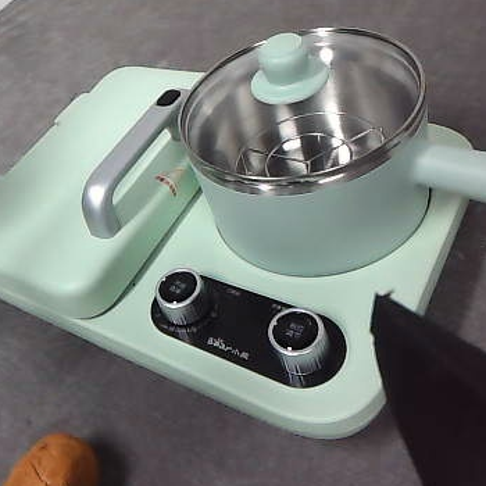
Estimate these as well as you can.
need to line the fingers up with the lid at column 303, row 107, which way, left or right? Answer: right
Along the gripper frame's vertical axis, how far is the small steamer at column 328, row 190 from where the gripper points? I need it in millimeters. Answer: 70 millimeters down
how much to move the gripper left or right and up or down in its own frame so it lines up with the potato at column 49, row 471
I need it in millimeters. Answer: 66 millimeters to the left; 235 millimeters down
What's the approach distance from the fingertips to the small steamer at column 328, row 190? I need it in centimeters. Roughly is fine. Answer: 23 centimeters
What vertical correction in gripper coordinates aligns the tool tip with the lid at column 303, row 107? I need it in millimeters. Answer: 35 millimeters down
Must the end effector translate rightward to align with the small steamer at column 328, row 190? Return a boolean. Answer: true
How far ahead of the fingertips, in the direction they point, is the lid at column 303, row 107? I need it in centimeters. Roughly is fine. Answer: 28 centimeters
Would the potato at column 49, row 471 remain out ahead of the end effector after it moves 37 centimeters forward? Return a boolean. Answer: false
